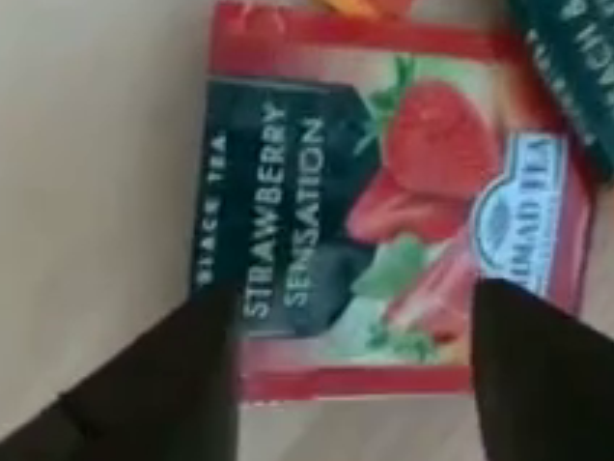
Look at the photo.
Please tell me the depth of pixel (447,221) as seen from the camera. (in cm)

It's roughly 16.4 centimetres from the lens.

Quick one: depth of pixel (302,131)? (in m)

It's roughly 0.151 metres from the lens.

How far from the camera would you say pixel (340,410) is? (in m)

Pixel (340,410) sits about 0.172 metres away.

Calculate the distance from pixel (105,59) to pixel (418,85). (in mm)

Somewhere around 52 millimetres.

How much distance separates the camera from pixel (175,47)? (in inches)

Maybe 5.8 inches.

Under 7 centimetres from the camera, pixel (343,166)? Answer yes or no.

No.

